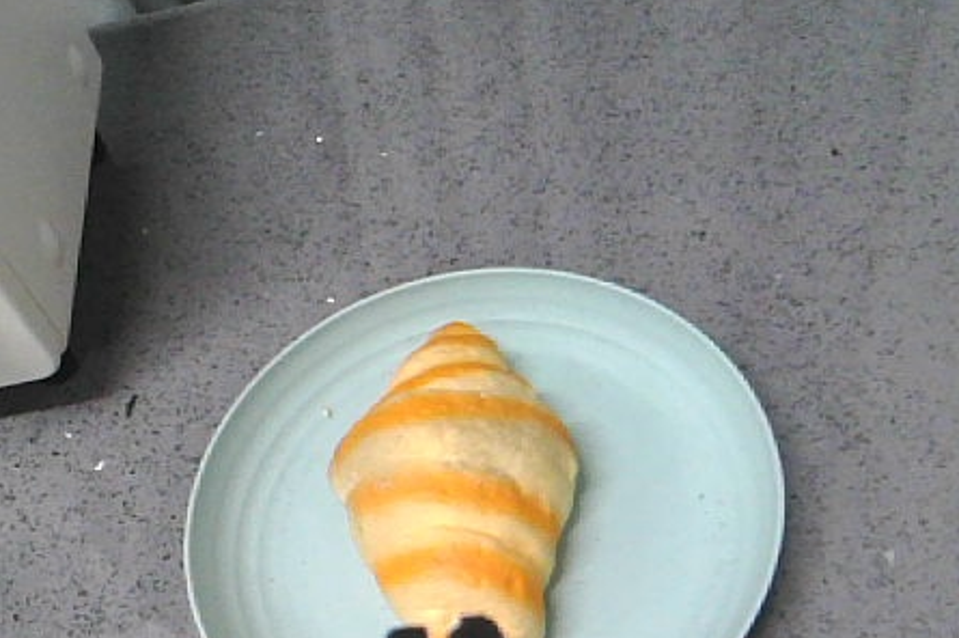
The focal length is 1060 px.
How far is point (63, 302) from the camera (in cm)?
42.2
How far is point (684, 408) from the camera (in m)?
0.380
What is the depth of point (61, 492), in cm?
41.7
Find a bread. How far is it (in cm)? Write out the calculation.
Pixel: (453, 479)
Endpoints: (373, 405), (548, 581)
Size in pixels = sqrt((548 - 373)**2 + (581 - 405)**2) = 248 px
Physical size ~ 8.1 cm
Depth = focal length * physical size / size in pixels = 1060 * 8.1 / 248 = 34.6 cm
